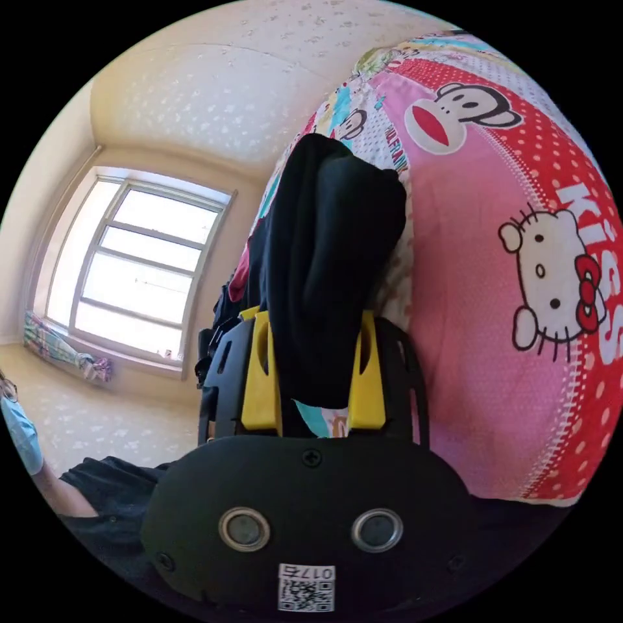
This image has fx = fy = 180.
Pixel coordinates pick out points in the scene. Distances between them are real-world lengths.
[INFO] Euclidean the point at (403, 171)–the point at (174, 449): 1530 mm
[INFO] spatial distance the point at (411, 224) to the point at (355, 473): 195 mm
[INFO] the point at (270, 190) camera range: 1010 mm
[INFO] the point at (403, 171) depth (from camera): 178 mm
[INFO] d(the point at (178, 231), the point at (190, 376)): 1498 mm
[INFO] depth of the point at (174, 449): 764 mm
